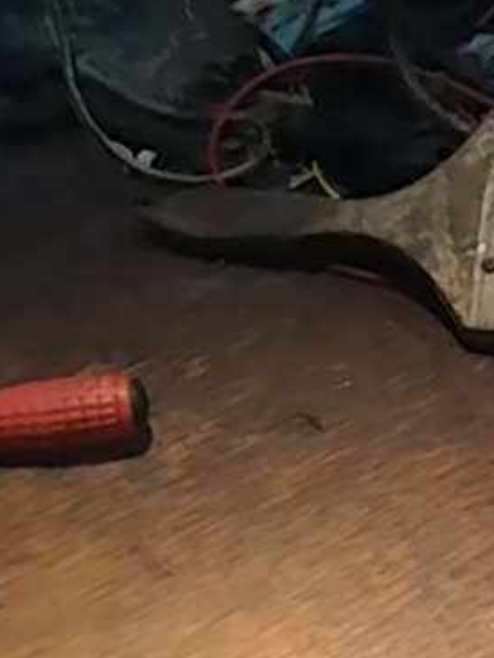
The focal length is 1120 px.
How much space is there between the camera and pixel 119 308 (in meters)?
0.447

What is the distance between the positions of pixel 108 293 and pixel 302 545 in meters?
0.146

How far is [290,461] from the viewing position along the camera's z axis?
387 millimetres

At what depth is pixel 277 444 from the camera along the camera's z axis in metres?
0.393

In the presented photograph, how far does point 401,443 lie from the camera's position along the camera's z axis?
1.282ft

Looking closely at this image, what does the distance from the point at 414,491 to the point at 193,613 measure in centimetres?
8.7

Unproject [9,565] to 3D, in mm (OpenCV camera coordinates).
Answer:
(-74, 74, 355)

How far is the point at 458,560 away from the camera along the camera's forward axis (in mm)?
352

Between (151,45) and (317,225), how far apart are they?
17.4cm

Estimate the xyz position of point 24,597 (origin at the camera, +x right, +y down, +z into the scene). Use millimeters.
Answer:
(-68, 82, 347)

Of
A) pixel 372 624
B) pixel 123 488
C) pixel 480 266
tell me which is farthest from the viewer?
pixel 480 266

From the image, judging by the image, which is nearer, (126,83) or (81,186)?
(81,186)

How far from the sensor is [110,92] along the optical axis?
555 mm

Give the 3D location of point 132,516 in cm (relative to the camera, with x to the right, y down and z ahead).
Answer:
(-3.7, 6.1, 36.9)

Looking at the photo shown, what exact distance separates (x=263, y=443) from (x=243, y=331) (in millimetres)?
59

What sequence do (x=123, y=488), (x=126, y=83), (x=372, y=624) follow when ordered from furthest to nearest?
1. (x=126, y=83)
2. (x=123, y=488)
3. (x=372, y=624)

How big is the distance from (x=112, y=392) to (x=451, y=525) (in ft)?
0.400

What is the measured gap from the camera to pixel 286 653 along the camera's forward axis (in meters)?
0.328

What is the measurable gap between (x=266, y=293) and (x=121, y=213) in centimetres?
7.9

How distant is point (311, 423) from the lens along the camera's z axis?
1.313 ft

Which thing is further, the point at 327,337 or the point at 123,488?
the point at 327,337

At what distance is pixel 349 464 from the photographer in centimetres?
38.4

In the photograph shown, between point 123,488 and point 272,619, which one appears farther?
point 123,488
